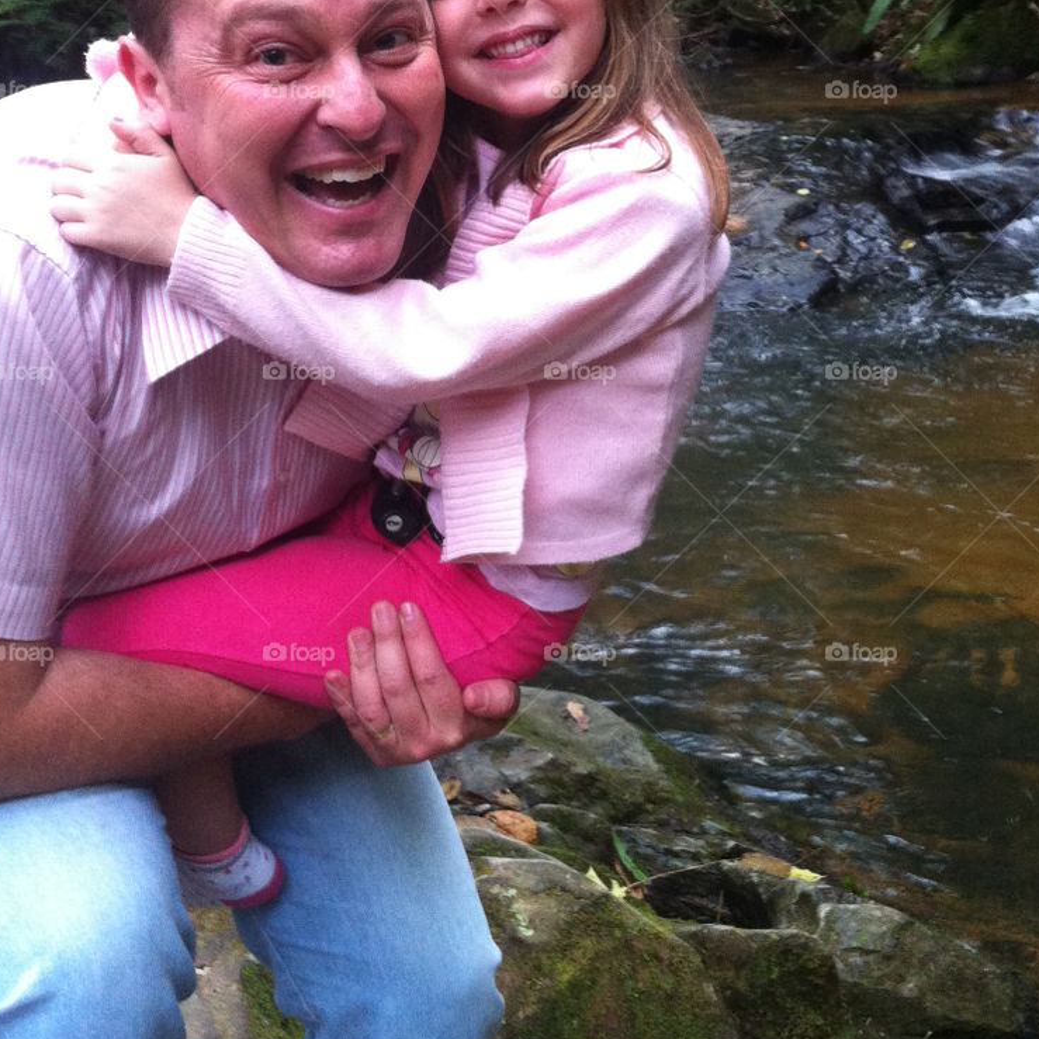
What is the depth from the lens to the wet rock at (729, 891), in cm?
282.2
